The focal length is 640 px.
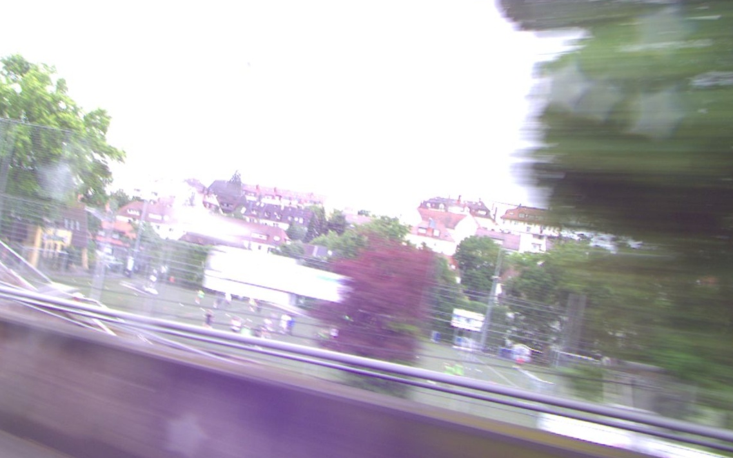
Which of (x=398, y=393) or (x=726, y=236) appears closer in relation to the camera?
(x=726, y=236)

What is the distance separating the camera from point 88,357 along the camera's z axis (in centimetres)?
2107

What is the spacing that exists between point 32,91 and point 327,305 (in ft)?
136

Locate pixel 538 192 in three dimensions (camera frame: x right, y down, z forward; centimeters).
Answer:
(86, -17, 340)

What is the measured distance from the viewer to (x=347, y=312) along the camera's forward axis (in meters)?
21.4

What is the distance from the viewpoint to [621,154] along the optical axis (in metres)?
2.81

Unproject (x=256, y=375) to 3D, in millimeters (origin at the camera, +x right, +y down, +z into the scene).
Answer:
(-4153, 5305, 23364)

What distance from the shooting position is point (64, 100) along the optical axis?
178 ft

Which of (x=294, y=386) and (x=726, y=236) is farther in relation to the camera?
(x=294, y=386)

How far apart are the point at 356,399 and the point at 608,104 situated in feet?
64.5

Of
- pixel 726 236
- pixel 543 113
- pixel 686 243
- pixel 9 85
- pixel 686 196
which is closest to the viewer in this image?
pixel 543 113

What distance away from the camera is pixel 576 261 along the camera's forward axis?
394 cm

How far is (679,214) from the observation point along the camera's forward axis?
4.11 metres

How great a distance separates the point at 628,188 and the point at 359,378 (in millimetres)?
17931

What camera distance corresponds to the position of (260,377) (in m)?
23.4

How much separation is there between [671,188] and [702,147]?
3.12 ft

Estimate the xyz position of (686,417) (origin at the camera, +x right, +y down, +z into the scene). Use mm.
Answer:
(9060, 5250, 19432)

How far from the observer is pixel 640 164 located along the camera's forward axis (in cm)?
276

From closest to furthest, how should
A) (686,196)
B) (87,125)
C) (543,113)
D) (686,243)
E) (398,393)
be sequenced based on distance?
(543,113)
(686,196)
(686,243)
(398,393)
(87,125)

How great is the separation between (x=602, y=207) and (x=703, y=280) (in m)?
1.06

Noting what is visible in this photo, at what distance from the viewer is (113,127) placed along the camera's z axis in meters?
62.4

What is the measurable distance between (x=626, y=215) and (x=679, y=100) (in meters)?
1.38

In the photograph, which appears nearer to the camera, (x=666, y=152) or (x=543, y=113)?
(x=666, y=152)
